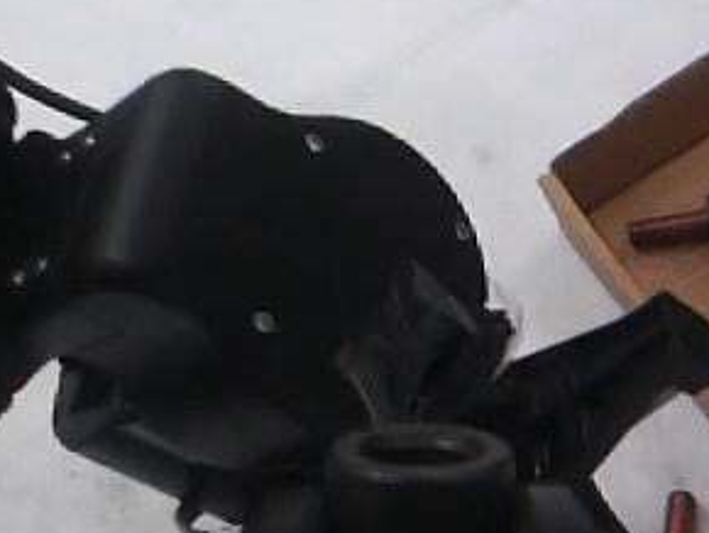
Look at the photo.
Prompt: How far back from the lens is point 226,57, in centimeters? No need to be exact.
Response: The distance from the camera to point 226,57 is 56 centimeters.

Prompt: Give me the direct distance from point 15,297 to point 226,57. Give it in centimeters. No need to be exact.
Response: A string stretched from point 15,297 to point 226,57 would measure 35 centimeters.

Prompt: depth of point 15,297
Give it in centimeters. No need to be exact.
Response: The distance between the lens and point 15,297 is 23 centimeters.

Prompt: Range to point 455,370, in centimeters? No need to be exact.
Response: Point 455,370 has a depth from the camera of 26 centimeters.

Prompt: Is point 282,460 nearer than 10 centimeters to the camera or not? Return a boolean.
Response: False

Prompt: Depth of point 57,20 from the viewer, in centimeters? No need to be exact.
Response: Seen from the camera, point 57,20 lies at a depth of 61 centimeters.

